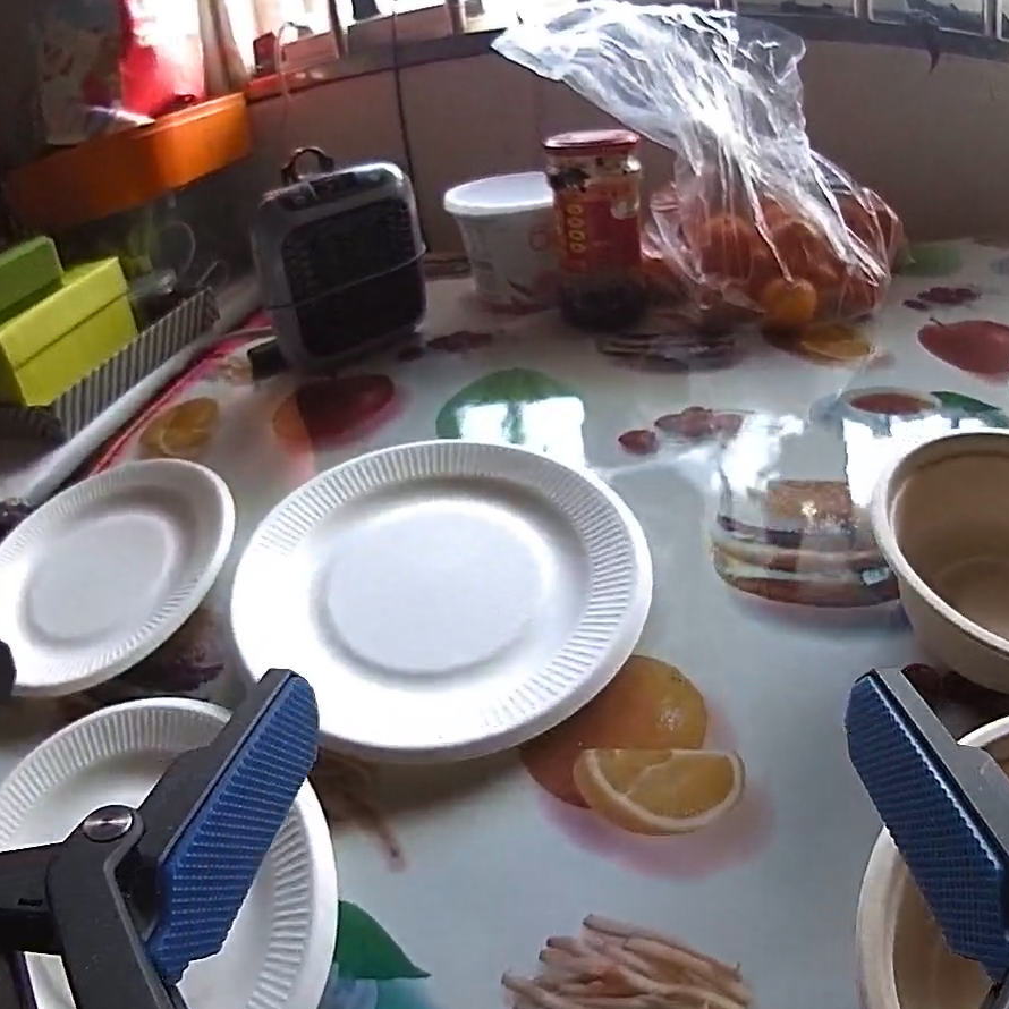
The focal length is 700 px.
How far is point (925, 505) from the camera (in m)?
0.26
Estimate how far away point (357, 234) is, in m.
0.43
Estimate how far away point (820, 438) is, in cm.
35.6
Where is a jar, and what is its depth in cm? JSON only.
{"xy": [594, 172], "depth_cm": 41.9}
